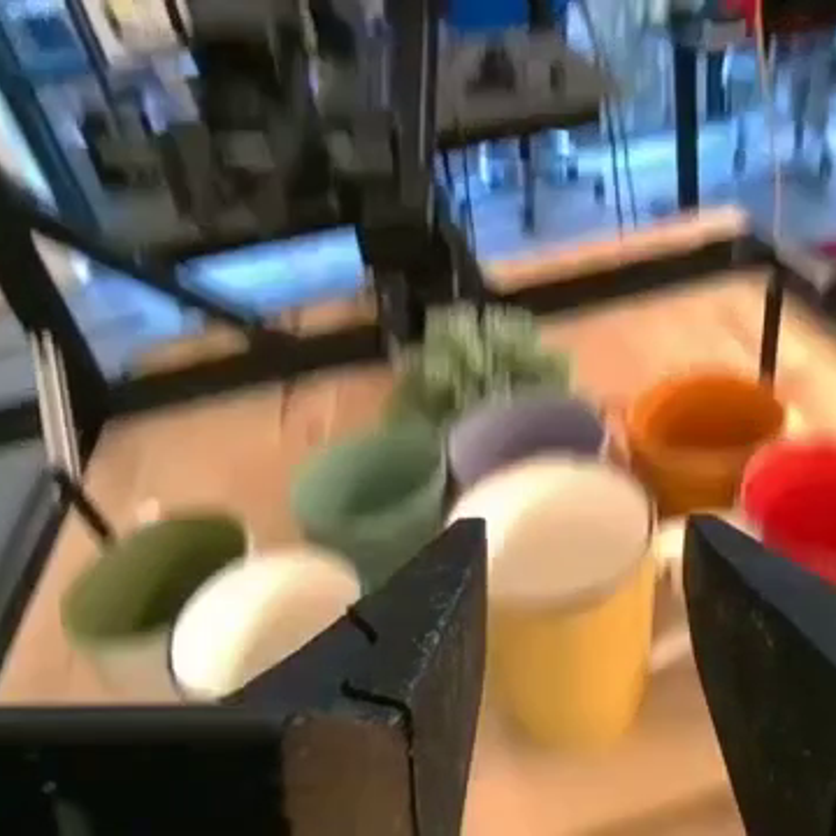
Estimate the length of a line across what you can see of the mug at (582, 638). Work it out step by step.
Actual size ≈ 13.8 cm
Opposite edges: (544, 458), (604, 742)
Size in the image = √((604 - 544)² + (742 - 458)²) = 290 px
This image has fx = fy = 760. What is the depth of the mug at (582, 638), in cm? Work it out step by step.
Depth = focal length · actual size / size in the image = 760 · 13.8 / 290 = 36.2 cm
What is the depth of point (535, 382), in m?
0.514
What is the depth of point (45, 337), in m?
0.709
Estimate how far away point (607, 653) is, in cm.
31.9
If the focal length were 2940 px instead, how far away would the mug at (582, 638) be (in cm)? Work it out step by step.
Depth = focal length · actual size / size in the image = 2940 · 13.8 / 290 = 139.9 cm
